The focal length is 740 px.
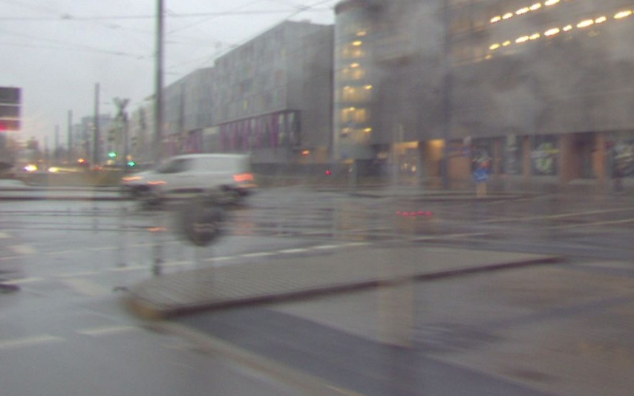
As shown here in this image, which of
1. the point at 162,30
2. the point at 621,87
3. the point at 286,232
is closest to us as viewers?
the point at 286,232

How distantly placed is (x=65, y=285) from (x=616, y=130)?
5416cm

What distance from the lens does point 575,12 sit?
206 feet

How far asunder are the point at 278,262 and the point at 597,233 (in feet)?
27.3

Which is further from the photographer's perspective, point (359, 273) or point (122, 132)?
point (122, 132)

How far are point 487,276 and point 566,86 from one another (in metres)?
57.0

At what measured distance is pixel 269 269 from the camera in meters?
9.96

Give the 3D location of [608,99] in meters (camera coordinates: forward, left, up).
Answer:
(56.67, -23.50, 7.69)

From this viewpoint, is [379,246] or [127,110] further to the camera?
[127,110]

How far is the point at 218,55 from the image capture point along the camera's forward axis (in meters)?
39.3

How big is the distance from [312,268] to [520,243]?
222 inches

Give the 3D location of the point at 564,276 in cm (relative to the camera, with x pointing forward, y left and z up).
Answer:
(894, -309, -97)

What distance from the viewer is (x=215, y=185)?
27688 millimetres

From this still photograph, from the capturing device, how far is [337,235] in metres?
16.1

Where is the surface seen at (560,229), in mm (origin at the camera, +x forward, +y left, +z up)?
(17228, -5885, -771)

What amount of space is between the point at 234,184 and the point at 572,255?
17283mm

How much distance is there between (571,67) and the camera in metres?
60.9

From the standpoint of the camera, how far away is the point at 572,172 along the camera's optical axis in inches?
2493

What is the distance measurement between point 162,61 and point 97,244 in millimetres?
24886

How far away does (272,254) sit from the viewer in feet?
40.7

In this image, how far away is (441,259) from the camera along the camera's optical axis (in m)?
10.2

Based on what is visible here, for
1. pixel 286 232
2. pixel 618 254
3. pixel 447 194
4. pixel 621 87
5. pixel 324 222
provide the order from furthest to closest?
1. pixel 621 87
2. pixel 447 194
3. pixel 324 222
4. pixel 286 232
5. pixel 618 254

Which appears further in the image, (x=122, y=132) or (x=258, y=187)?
(x=122, y=132)
